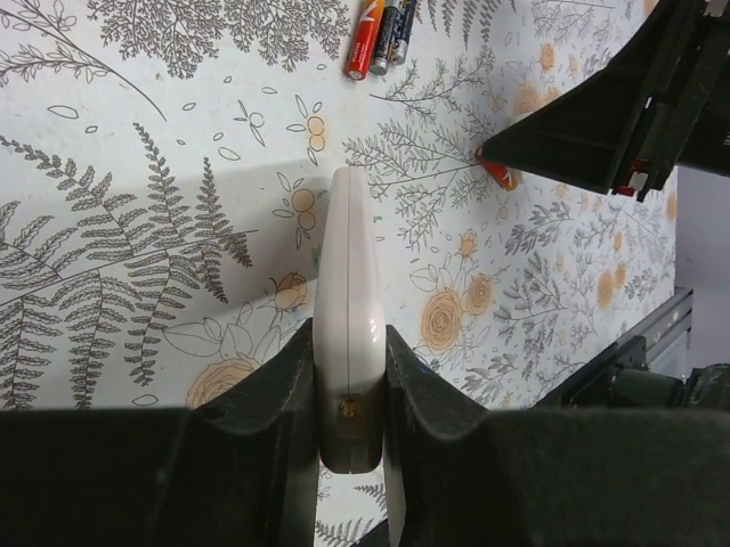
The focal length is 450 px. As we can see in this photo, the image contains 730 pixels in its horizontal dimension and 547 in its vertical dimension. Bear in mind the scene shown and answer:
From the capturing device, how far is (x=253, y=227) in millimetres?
199

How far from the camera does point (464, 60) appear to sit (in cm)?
28.2

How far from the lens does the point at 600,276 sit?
44.7 centimetres

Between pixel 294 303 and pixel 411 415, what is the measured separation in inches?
5.81

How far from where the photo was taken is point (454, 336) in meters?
0.300

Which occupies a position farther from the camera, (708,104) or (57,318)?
(708,104)

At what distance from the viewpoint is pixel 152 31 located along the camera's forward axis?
0.542 feet

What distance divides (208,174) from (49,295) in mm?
73

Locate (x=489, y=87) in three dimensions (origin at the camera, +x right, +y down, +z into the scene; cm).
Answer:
(9.1, -12.9, 30.1)

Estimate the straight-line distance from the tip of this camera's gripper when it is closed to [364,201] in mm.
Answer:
48

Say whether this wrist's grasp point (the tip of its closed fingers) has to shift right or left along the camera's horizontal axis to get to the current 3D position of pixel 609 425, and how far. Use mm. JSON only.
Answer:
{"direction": "right", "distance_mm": 21}

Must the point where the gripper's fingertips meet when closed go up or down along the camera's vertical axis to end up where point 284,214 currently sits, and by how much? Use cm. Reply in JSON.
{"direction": "up", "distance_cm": 4.7}

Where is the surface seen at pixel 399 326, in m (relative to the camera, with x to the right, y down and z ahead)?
(0.026, 0.029, 0.265)

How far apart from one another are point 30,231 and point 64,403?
6.1 centimetres

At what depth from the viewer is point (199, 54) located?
17.7 centimetres

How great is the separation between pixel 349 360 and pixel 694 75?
8.69 inches

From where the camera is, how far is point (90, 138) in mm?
156

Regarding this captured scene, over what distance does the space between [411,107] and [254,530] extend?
24.3 cm

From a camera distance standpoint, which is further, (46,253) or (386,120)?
(386,120)

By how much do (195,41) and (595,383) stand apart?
0.457 metres

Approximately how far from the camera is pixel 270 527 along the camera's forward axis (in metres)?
0.061

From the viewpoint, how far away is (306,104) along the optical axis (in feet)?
0.692

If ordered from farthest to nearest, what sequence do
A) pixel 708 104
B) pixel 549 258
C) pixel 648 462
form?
pixel 549 258 → pixel 708 104 → pixel 648 462

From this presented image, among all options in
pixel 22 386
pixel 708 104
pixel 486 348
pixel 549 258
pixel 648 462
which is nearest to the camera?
pixel 648 462

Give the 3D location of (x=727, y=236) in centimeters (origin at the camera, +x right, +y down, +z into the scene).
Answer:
(50.0, -5.5, 59.6)

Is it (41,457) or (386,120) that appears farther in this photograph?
(386,120)

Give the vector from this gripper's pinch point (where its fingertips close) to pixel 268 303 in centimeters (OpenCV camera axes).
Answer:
(-3.9, -0.6, 5.8)
